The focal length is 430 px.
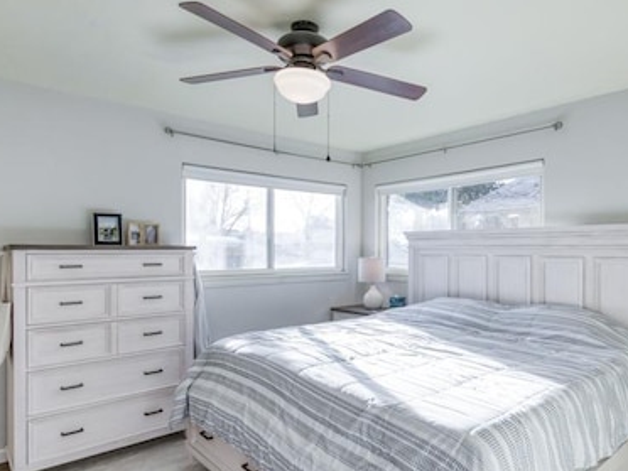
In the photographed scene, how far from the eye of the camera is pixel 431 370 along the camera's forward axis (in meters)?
2.09

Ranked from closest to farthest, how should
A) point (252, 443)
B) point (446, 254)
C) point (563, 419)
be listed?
point (563, 419)
point (252, 443)
point (446, 254)

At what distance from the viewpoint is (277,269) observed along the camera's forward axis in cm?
448

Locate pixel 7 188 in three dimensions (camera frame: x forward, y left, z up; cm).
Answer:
(306, 208, 31)

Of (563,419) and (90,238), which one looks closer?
(563,419)

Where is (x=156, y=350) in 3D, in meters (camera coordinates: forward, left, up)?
(3.13, 1.14, -0.84)

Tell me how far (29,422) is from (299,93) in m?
2.53

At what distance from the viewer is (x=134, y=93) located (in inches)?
130

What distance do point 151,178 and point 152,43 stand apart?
1370mm

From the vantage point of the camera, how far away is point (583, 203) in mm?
3246

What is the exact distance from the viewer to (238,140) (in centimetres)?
417

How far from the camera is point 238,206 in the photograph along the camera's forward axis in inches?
168

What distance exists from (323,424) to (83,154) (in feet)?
9.02

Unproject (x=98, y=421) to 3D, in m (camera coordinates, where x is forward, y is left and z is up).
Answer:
(2.86, 1.43, -1.25)

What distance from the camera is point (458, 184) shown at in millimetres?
4218

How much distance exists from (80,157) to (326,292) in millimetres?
2696

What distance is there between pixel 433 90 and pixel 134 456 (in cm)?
331

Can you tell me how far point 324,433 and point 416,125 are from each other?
3.07m

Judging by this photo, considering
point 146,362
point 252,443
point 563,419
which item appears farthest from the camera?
point 146,362

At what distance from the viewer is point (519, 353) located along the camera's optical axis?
7.78ft

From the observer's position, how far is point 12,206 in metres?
3.07

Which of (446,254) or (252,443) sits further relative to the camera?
(446,254)

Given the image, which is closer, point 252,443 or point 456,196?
point 252,443
